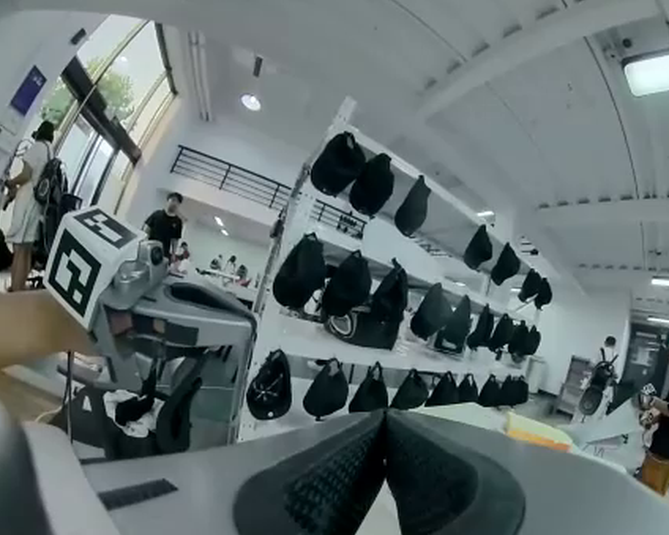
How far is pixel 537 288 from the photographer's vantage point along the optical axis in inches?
53.59

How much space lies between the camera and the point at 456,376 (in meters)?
1.15

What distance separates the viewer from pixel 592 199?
160.1 centimetres

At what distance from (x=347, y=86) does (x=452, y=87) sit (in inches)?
32.58

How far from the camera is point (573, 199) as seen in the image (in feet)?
5.86

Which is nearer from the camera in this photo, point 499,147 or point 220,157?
point 499,147

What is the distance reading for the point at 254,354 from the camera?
31.09 inches

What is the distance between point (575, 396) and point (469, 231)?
4.82 metres

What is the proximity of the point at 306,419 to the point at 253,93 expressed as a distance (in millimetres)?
6386

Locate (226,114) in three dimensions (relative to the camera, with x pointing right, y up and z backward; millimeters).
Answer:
(-3090, 4185, -6074)

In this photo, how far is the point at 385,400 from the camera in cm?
88.4

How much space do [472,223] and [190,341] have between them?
1.41 meters

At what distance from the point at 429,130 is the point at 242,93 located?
5341 mm

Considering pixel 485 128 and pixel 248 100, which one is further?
pixel 248 100

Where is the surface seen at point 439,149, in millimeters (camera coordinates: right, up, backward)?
(880, 1080, -1895)

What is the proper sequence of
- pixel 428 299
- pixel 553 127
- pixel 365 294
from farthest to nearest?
1. pixel 553 127
2. pixel 428 299
3. pixel 365 294

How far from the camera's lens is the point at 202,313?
0.21 meters

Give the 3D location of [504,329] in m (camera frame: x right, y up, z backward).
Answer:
(1.058, -0.376, -1.220)

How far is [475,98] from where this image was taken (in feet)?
4.77

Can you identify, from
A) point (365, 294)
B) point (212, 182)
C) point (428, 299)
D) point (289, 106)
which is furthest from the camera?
point (212, 182)

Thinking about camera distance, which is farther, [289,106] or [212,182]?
[212,182]

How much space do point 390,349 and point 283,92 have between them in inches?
222.92

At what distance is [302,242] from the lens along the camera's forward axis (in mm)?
823
